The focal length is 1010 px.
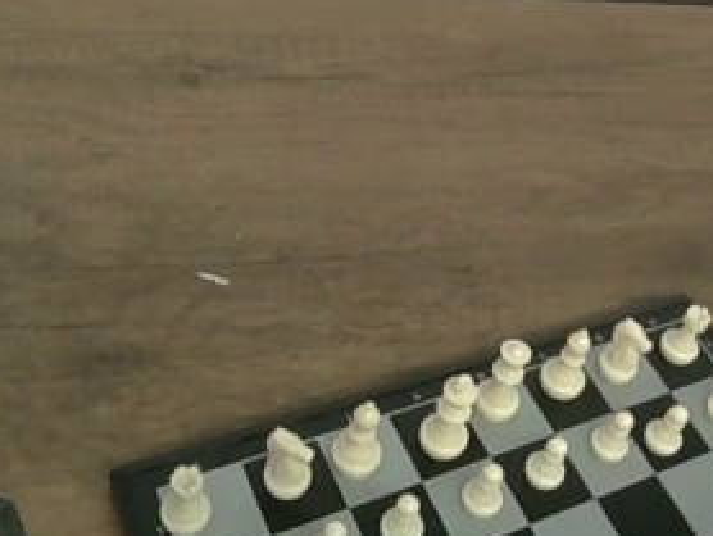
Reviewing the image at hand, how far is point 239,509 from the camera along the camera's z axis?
1.254 feet

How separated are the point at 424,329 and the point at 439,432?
0.076m

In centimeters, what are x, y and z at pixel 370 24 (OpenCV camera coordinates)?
(0.9, -15.3, 62.1)

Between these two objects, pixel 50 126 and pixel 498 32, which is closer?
pixel 50 126

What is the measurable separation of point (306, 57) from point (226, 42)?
4.7 cm

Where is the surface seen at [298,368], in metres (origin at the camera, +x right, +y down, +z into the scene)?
(-0.025, 0.043, 0.447)

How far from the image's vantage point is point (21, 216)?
0.480 m

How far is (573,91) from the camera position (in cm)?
60.7

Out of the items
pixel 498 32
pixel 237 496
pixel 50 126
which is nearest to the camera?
pixel 237 496

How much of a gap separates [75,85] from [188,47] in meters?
0.071

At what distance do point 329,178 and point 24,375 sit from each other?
0.602 ft

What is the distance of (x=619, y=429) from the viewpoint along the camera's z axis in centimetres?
40.6

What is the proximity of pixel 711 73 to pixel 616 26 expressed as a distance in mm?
70

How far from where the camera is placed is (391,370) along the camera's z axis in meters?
0.453

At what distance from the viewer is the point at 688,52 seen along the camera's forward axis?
65.4 centimetres

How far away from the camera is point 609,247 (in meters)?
0.524

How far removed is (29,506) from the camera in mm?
389

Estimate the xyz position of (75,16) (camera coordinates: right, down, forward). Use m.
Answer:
(-0.163, -0.147, 0.584)

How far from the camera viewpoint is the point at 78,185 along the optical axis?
1.632ft

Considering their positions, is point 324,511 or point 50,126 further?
point 50,126

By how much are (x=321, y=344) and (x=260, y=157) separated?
123 millimetres

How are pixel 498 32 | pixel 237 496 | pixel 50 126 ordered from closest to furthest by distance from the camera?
1. pixel 237 496
2. pixel 50 126
3. pixel 498 32
